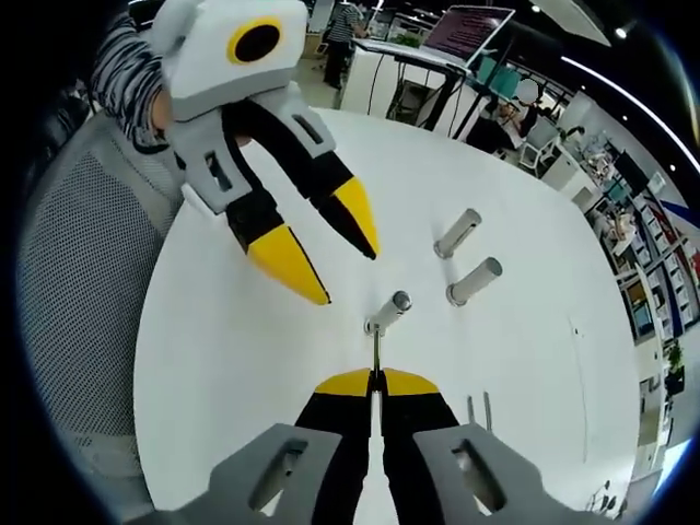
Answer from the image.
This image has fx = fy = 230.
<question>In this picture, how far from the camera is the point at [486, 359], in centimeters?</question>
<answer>The point at [486, 359] sits about 20.0 centimeters away.</answer>
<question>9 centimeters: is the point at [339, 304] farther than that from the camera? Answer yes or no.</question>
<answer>Yes</answer>
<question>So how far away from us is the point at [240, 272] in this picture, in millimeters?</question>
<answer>About 186 millimeters.</answer>
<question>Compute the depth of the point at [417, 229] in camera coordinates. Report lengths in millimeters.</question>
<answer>I'd estimate 266 millimeters.</answer>
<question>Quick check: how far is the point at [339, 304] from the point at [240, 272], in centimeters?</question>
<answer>9.4 centimeters</answer>
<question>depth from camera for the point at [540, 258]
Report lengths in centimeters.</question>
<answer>Depth: 32.0 centimeters.</answer>
